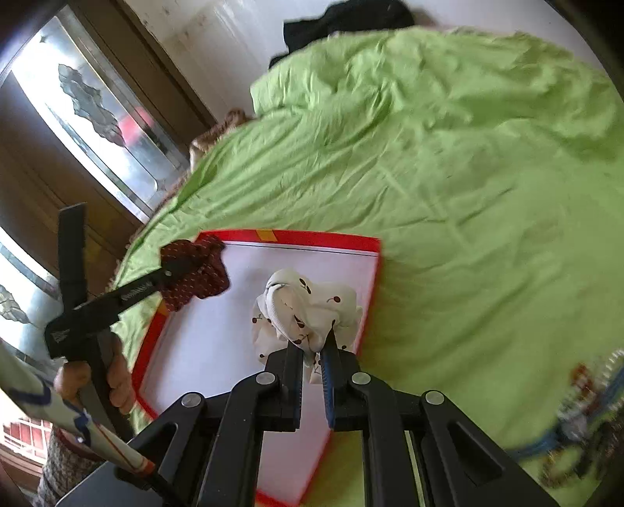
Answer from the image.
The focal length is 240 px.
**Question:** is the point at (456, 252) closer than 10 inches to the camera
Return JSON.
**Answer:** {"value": true}

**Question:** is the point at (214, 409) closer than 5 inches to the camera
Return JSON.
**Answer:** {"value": true}

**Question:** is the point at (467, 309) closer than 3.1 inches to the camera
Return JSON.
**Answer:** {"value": false}

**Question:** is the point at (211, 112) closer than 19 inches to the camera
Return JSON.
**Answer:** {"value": false}

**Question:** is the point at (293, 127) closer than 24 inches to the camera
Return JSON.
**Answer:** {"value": true}

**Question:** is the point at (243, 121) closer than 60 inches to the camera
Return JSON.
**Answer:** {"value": true}

